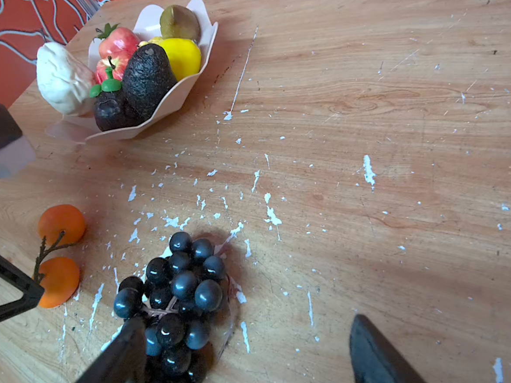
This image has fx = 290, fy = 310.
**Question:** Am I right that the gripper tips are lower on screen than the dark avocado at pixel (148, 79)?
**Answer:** yes

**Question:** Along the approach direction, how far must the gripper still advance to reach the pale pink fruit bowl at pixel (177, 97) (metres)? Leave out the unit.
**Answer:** 0.267

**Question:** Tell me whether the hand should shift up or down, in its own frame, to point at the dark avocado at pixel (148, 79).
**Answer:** up

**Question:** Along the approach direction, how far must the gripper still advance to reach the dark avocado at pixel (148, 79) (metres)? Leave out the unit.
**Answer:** 0.245

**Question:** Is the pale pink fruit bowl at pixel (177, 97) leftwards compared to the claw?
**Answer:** yes

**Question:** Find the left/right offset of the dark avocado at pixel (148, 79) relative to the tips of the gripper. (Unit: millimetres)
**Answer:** left: 108

